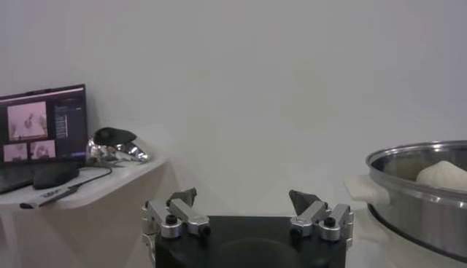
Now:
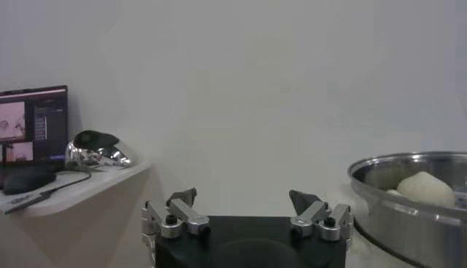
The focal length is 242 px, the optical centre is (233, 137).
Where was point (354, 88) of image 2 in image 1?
[370, 78]
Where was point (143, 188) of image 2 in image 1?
[160, 182]
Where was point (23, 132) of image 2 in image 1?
[45, 130]
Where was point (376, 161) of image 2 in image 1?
[395, 151]
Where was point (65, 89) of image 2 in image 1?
[83, 87]
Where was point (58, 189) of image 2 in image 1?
[83, 184]
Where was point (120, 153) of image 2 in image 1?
[137, 148]
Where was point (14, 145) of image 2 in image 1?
[37, 143]
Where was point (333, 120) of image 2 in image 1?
[348, 111]
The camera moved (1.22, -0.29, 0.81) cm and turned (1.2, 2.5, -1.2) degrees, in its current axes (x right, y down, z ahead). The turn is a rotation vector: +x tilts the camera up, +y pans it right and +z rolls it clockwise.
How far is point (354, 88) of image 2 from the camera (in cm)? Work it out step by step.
In image 1: (370, 78)
Lens distortion: small
Without the rotation = (370, 78) rotated by (-1.2, -2.5, 1.2) degrees = (357, 87)
Parallax in x = 357 − 354 = 3 px, too small to triangulate
Depth by eye ≈ 65.1 cm
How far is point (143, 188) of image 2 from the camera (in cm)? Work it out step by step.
In image 1: (160, 182)
Lens distortion: small
Without the rotation = (160, 182) rotated by (-1.2, -2.5, 1.2) degrees = (147, 186)
Parallax in x = 147 − 143 = 4 px, too small to triangulate
Depth by eye ≈ 78.1 cm
